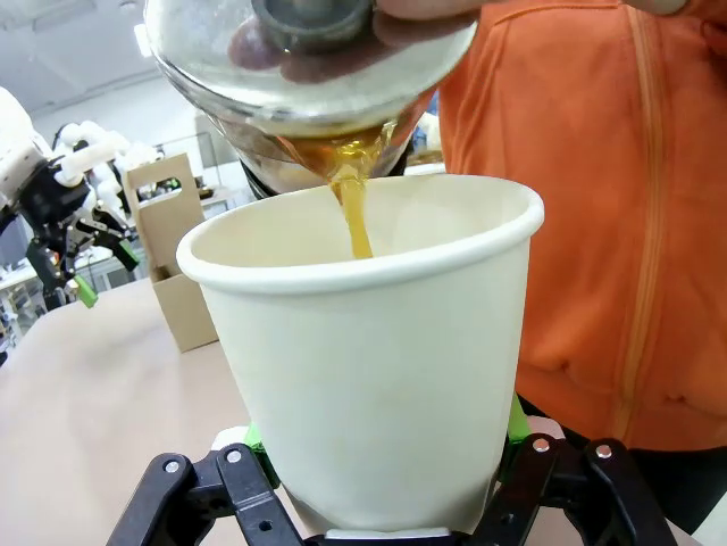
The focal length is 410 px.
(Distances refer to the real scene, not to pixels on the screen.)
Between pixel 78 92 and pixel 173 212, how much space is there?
6.151 m

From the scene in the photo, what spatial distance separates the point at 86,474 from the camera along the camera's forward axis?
0.875 ft

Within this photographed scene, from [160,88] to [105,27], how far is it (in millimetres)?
2393

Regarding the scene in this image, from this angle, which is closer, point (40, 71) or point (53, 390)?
point (53, 390)

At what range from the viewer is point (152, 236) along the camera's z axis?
47.7 cm

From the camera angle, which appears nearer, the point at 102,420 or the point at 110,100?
the point at 102,420

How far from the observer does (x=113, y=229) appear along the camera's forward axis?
1.540 feet

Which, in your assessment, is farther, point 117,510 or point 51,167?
point 51,167

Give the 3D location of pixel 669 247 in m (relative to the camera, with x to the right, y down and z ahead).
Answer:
(0.149, -0.017, 0.162)

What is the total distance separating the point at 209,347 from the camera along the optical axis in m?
0.462

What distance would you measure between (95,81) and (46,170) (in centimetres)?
583.9

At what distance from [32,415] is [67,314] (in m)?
0.394

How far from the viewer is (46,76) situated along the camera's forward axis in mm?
3288

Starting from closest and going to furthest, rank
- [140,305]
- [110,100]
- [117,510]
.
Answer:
[117,510]
[140,305]
[110,100]

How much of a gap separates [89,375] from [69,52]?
449.8cm

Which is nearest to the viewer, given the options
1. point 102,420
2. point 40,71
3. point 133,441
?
point 133,441

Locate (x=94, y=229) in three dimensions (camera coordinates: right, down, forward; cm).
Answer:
(-33.9, -6.7, 44.1)

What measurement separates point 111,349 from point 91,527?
32.9cm

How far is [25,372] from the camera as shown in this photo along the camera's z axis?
1.526 ft

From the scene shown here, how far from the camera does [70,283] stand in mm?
379

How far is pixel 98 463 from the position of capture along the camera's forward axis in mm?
281

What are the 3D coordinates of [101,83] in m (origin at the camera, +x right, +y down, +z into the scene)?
(-3.727, -2.820, 4.537)

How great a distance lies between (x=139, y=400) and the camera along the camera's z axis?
1.209 ft
